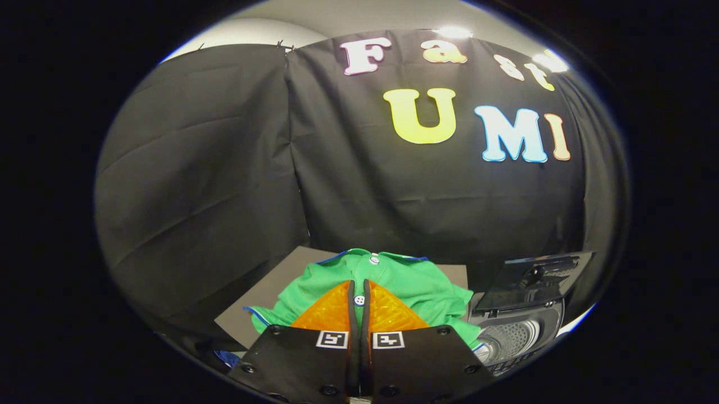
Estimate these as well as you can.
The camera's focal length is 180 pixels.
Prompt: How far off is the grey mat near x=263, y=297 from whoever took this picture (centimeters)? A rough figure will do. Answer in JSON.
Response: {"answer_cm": 28}

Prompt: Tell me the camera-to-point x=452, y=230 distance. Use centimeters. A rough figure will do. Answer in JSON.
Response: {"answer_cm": 81}

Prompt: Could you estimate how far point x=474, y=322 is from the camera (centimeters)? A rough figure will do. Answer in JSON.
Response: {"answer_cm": 33}

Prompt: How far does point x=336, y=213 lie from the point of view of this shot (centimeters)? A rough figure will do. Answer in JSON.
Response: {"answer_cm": 92}

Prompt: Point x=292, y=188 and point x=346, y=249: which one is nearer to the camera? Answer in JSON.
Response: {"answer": "point x=292, y=188"}

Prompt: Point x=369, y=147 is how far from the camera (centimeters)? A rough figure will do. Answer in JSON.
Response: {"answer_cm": 78}

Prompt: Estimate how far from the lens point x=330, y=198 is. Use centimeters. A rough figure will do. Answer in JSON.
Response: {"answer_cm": 89}

